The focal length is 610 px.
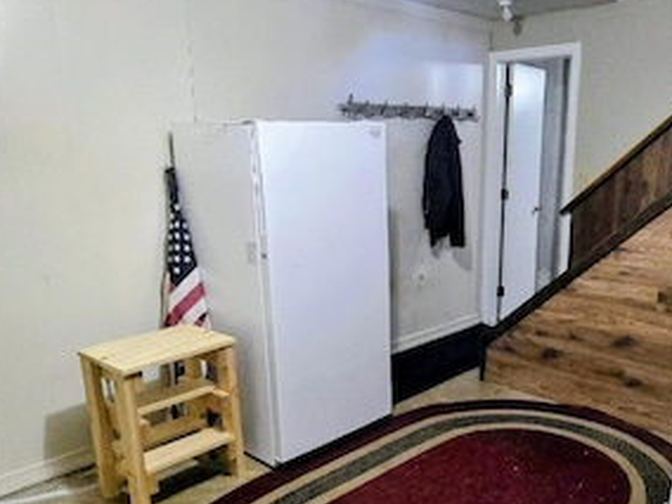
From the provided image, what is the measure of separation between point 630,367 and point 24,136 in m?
2.97

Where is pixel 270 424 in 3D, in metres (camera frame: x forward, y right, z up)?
(2.78, -0.27, -0.80)

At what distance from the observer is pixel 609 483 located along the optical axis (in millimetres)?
2433

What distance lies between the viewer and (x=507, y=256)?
4769 millimetres

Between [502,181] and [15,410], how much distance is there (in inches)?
135

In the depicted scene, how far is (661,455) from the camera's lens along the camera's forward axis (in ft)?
8.60

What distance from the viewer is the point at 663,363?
2826 mm

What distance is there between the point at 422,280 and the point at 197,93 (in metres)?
2.04

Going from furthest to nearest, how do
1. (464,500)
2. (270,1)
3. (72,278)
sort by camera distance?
(270,1) > (72,278) > (464,500)

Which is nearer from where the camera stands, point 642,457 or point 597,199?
point 642,457

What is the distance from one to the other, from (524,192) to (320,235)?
8.09ft

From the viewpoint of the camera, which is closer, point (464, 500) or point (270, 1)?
point (464, 500)

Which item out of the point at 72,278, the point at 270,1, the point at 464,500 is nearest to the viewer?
the point at 464,500

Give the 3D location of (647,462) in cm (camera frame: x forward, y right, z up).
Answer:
(257, 145, -98)

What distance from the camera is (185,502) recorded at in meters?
2.59

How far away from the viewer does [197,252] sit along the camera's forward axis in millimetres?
3034

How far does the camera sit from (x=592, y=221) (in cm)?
387

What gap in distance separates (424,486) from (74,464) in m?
1.59

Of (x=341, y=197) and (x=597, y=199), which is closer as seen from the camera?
(x=341, y=197)

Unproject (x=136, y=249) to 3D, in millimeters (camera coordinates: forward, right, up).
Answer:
(3014, -892, -11)

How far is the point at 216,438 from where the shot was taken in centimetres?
267

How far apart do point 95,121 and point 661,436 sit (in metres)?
3.03

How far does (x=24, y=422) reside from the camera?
2757 millimetres
